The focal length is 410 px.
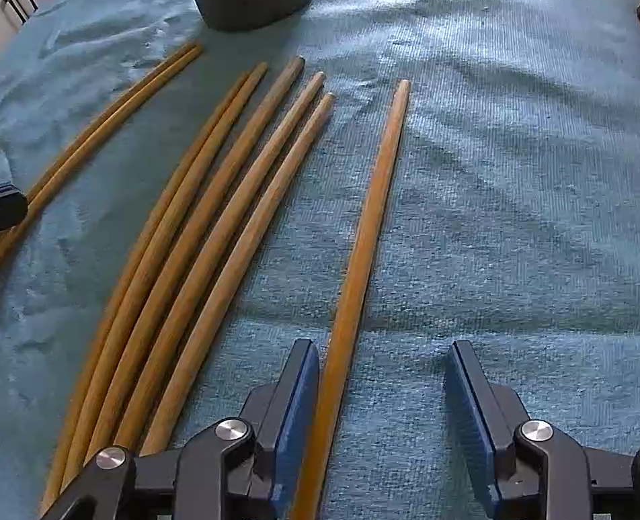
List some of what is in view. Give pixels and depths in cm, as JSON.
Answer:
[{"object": "single chopstick", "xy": [368, 224], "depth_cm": 14.7}]

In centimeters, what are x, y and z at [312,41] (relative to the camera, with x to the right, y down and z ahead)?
(-0.7, -11.6, 19.9)

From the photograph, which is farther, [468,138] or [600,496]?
[468,138]

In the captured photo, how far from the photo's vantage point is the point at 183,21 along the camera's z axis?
23.7 cm

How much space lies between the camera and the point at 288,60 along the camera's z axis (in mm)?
196

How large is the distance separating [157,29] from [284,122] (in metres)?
0.16

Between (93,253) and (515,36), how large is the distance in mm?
236

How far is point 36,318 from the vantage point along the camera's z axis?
167 mm

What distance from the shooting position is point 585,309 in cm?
11.9

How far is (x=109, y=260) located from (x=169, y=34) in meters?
0.16

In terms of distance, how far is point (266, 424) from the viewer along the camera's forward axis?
84 mm

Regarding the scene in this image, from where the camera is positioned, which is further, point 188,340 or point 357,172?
point 357,172

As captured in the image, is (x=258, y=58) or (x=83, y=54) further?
(x=83, y=54)

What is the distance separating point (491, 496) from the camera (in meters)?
0.06

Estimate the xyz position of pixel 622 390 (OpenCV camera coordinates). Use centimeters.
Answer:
(9.8, 4.5, 10.5)

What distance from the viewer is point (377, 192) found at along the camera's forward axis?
151mm

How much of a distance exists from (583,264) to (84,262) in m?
0.21

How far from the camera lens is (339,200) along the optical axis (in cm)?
15.6
